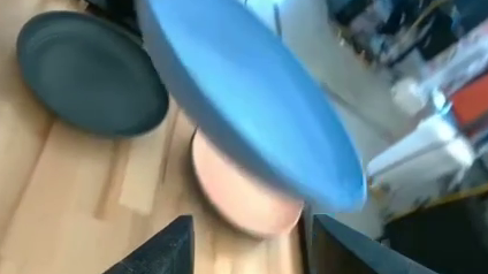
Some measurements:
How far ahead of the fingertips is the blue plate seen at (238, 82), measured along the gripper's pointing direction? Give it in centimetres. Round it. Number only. 19
